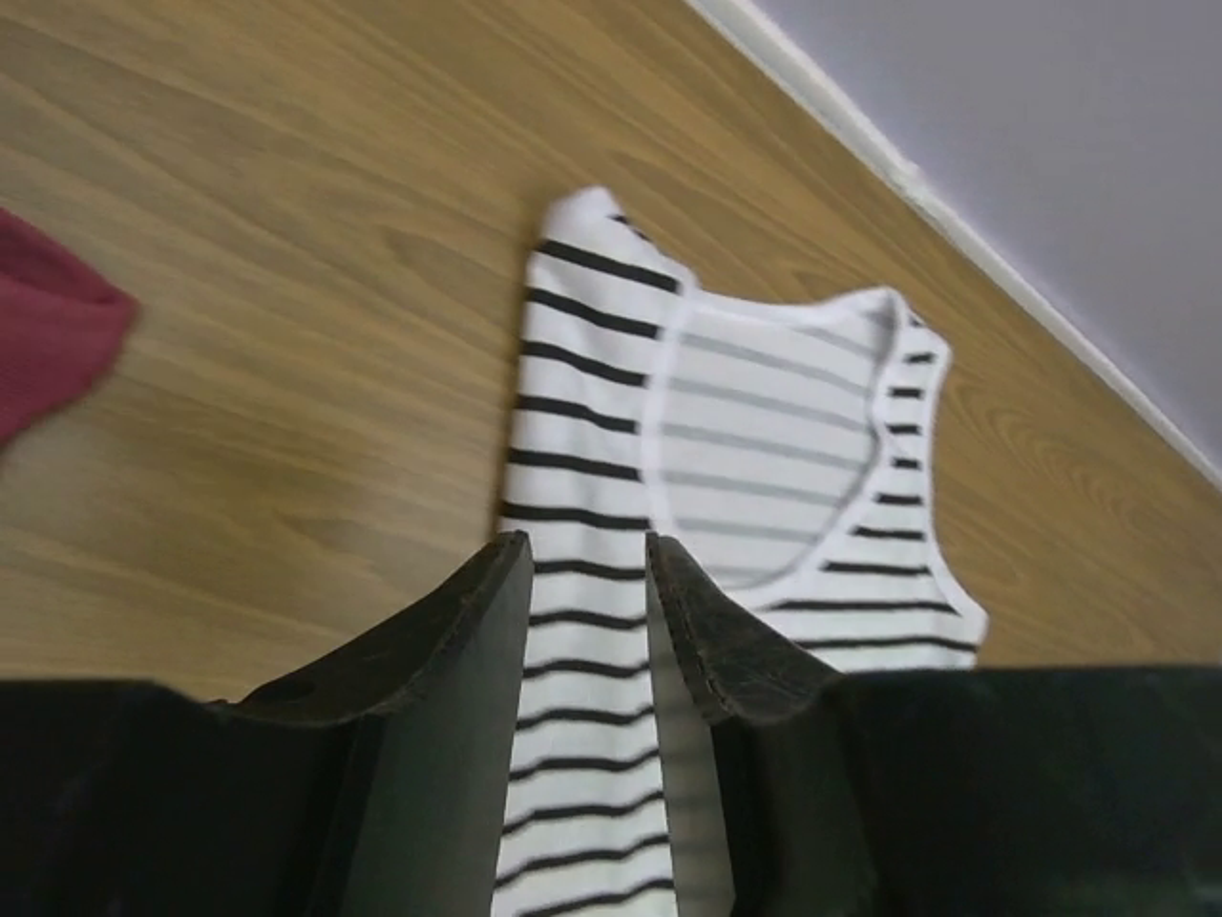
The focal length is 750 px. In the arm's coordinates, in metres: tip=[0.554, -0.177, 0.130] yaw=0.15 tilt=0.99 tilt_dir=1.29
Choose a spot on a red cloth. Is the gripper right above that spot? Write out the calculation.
Red cloth: at (65, 319)
Where the gripper would land: (415, 510)
Error right in the picture ≈ -0.091 m
Error up in the picture ≈ 0.052 m
Picture right, in the arm's axes = (cos(yaw), sin(yaw)) = (cos(0.15), sin(0.15)) = (0.989, 0.149)
Picture up, in the arm's axes = (-sin(yaw), cos(yaw)) = (-0.149, 0.989)
Move = error right × picture right + error up × picture up = -0.091 × (0.989, 0.149) + 0.052 × (-0.149, 0.989) = (-0.098, 0.038) m
Target = tip + move = (0.554, -0.177) + (-0.098, 0.038) = (0.456, -0.139) m
Distance to move = √((-0.098)² + 0.038²) = 0.105 m
Lined up (within 0.02 m)? 0.105 ≥ 0.02, so no
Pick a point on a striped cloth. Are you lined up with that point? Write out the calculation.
Striped cloth: at (753, 430)
Where the gripper would land: (415, 510)
Error right in the picture ≈ 0.142 m
Error up in the picture ≈ 0.026 m
Picture right, in the arm's axes = (cos(yaw), sin(yaw)) = (cos(0.15), sin(0.15)) = (0.989, 0.149)
Picture up, in the arm's axes = (-sin(yaw), cos(yaw)) = (-0.149, 0.989)
Move = error right × picture right + error up × picture up = 0.142 × (0.989, 0.149) + 0.026 × (-0.149, 0.989) = (0.137, 0.047) m
Target = tip + move = (0.554, -0.177) + (0.137, 0.047) = (0.691, -0.130) m
Distance to move = √(0.137² + 0.047²) = 0.145 m
Lined up (within 0.02 m)? 0.145 ≥ 0.02, so no
